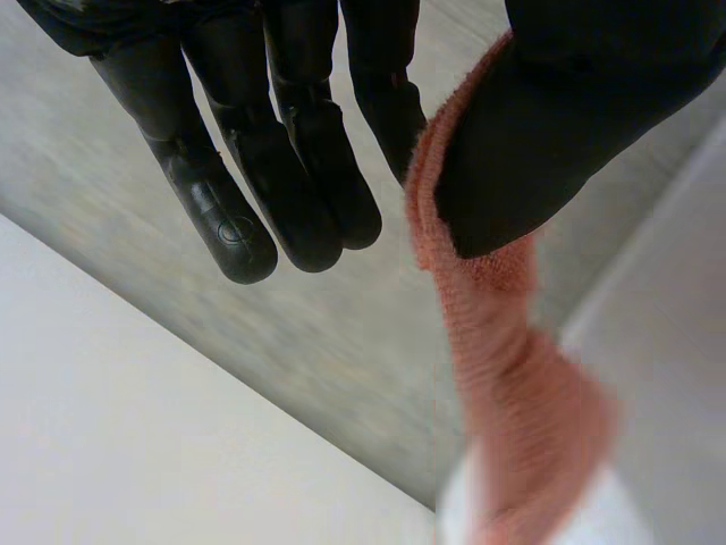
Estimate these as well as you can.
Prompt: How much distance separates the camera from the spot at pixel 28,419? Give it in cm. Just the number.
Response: 39.1

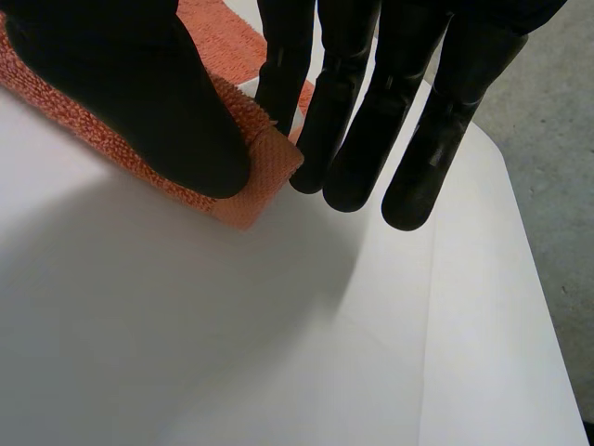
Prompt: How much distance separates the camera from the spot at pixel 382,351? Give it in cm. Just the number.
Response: 15.5

